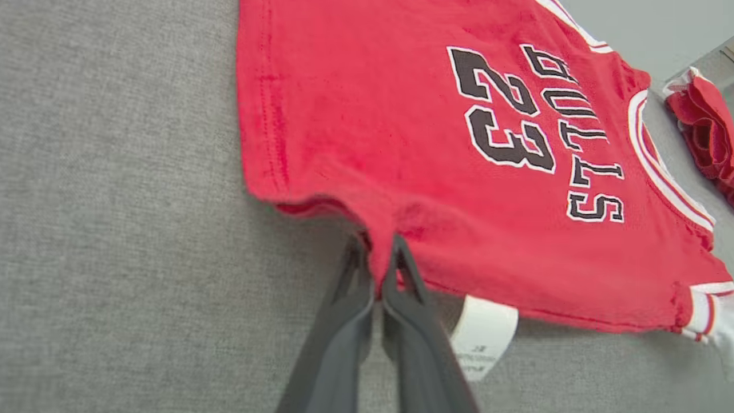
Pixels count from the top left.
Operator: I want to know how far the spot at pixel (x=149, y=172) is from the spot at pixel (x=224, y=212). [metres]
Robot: The estimated distance from the spot at pixel (x=224, y=212) to the spot at pixel (x=149, y=172) is 0.03 metres.
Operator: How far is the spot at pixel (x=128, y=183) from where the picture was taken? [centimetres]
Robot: The spot at pixel (x=128, y=183) is at a depth of 15 centimetres.
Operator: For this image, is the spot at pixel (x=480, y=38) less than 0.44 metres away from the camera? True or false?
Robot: True.
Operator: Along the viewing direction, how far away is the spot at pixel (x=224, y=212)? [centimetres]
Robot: From the viewpoint of this photo, the spot at pixel (x=224, y=212) is 16 centimetres away.
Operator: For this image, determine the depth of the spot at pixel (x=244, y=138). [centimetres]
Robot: The depth of the spot at pixel (x=244, y=138) is 17 centimetres.
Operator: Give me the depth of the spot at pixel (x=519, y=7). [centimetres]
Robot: The distance from the camera to the spot at pixel (x=519, y=7) is 34 centimetres.
